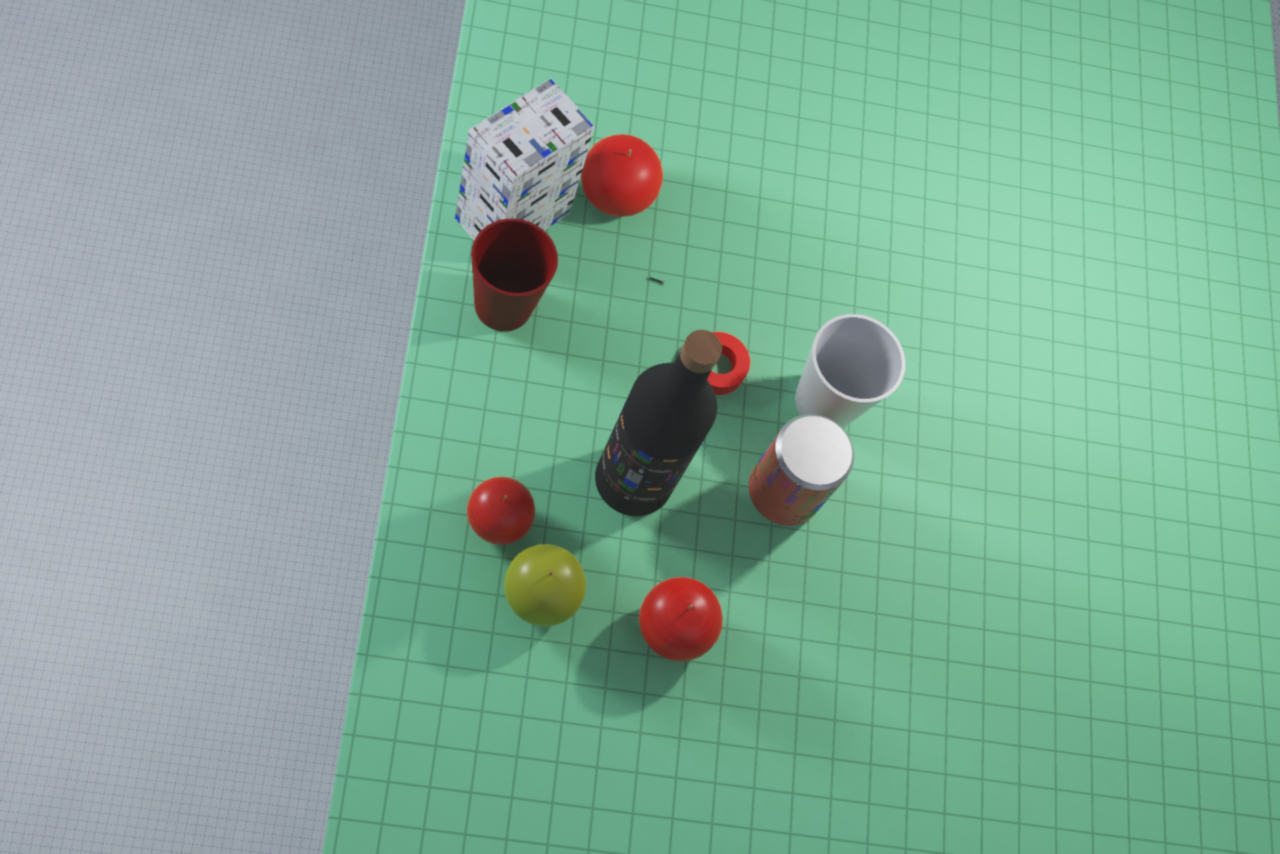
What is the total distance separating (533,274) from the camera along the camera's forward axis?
155.7cm

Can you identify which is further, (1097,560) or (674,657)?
(1097,560)

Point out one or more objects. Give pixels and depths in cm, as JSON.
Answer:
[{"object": "cup", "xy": [849, 369], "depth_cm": 159.8}]

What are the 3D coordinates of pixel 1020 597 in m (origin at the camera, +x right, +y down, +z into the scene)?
(0.369, 0.165, 1.568)

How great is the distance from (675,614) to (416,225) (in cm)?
137.5

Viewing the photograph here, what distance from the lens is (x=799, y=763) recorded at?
146.6 cm

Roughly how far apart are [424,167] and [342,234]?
0.187m

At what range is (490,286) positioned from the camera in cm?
147.4

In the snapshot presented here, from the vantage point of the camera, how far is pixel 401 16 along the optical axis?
279.1 cm

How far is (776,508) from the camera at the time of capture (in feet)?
4.972

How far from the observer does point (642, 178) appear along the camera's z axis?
158.5 cm

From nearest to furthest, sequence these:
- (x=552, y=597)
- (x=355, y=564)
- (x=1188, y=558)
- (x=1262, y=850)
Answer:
(x=552, y=597) → (x=1262, y=850) → (x=1188, y=558) → (x=355, y=564)

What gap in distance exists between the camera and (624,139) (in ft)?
5.235

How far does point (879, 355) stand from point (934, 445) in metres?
0.123

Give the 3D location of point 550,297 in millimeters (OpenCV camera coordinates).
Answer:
(-88, -128, 1596)

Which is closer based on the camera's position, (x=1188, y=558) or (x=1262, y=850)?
(x=1262, y=850)

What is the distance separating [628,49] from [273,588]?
1056 mm

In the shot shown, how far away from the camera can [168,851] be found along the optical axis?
87.24 inches
